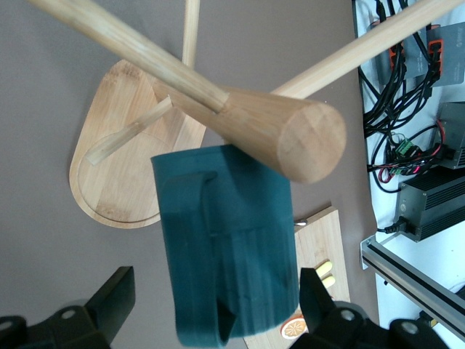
Is your hand currently to the left of the thick peg at (282, 131)?
yes
What displacement of the cup at (233, 254), in camera-frame left/right, up/down and forward/back, would make it coincide with the thick peg at (282, 131)? Round it.
right: 1cm, up: 5cm and back: 5cm
